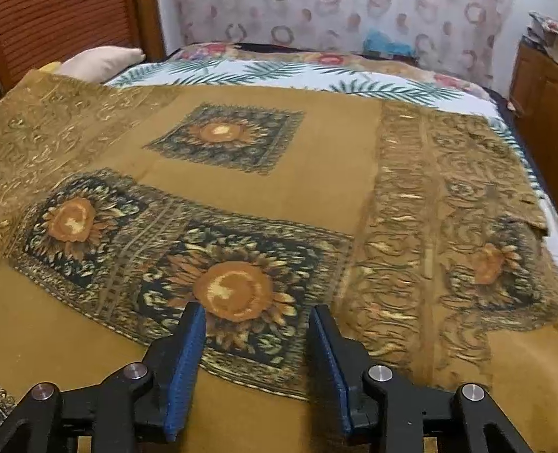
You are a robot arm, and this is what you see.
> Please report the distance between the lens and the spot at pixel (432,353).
10.7 centimeters
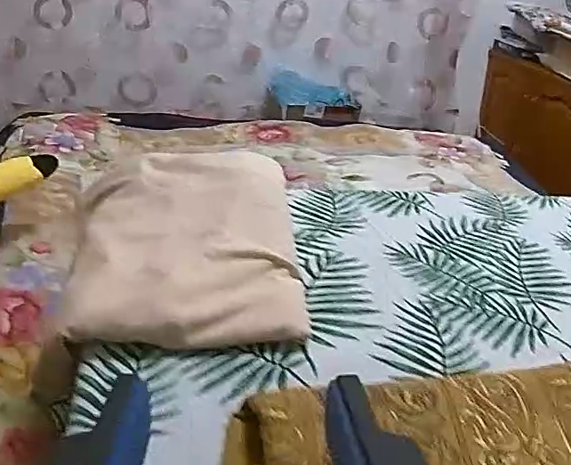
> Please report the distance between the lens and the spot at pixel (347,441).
9.5 centimeters
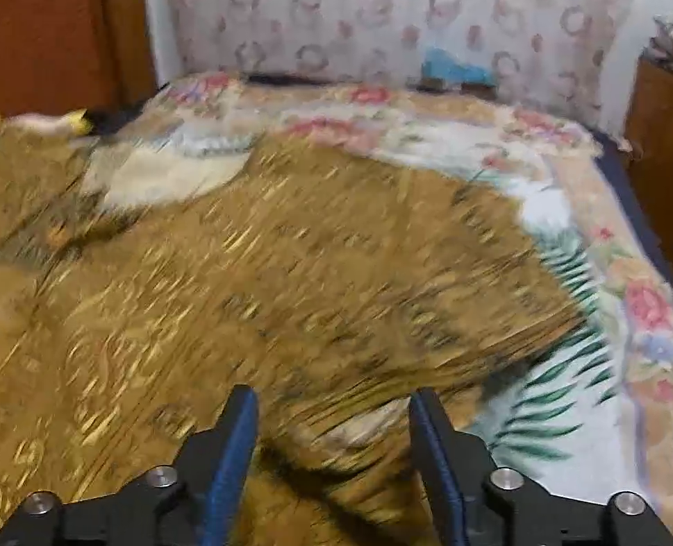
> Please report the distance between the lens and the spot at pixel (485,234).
25.6 centimeters
